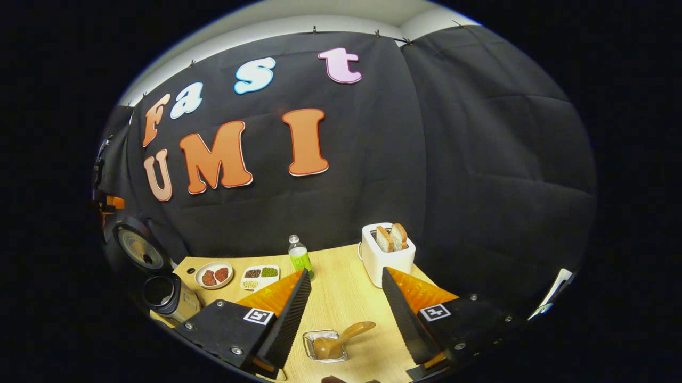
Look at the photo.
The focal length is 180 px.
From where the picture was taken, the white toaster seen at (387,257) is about 41.4 centimeters away.
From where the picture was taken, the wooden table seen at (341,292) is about 47.0 centimeters away.
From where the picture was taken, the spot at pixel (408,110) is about 72.8 centimeters away.
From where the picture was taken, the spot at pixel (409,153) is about 78.3 centimeters away.
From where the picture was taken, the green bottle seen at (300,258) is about 49.6 centimeters away.
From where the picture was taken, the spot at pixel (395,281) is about 11.4 centimeters away.
